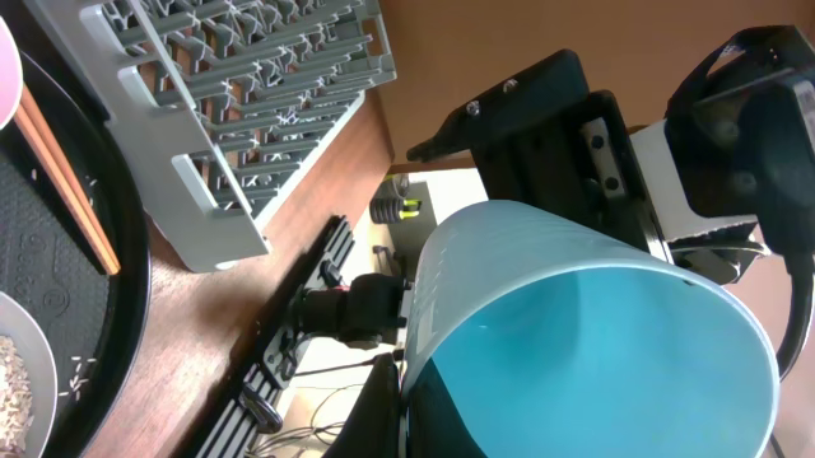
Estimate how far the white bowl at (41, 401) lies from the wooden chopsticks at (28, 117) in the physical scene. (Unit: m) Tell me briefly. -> My estimate is 0.193 m.
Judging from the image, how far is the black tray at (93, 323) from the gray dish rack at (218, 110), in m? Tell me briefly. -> 0.242 m or so.
